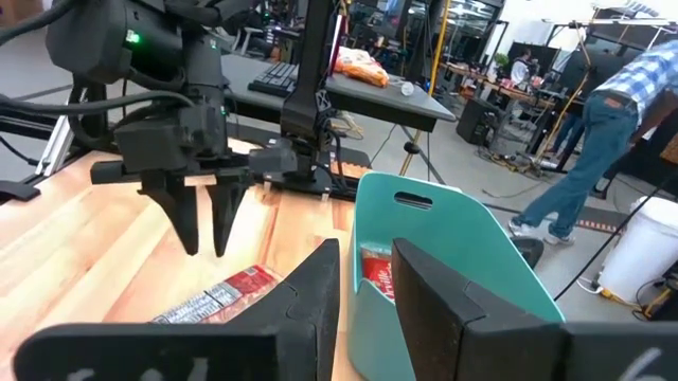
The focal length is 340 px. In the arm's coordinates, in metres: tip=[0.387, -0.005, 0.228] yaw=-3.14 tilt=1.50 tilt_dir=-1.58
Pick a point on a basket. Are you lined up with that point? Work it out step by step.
Basket: pixel (413, 210)
Where the gripper would land if lowered vertically: below the image
Offset right in the image ≈ 0.144 m
Offset up in the image ≈ 0.366 m
Image right, in the arm's axes = (cos(yaw), sin(yaw)) = (cos(-3.14), sin(-3.14)) = (-1.000, -0.002)
Image up, in the arm's axes = (-sin(yaw), cos(yaw)) = (0.002, -1.000)
Move = offset right × image right + offset up × image up = 0.144 × (-1.000, -0.002) + 0.366 × (0.002, -1.000) = (-0.143, -0.366) m
Goal = tip + move = (0.387, -0.005) + (-0.143, -0.366) = (0.244, -0.371) m
Distance to move = √((-0.143)² + (-0.366)²) = 0.393 m
Lined up (within 0.02 m)? 0.393 ≥ 0.02, so no
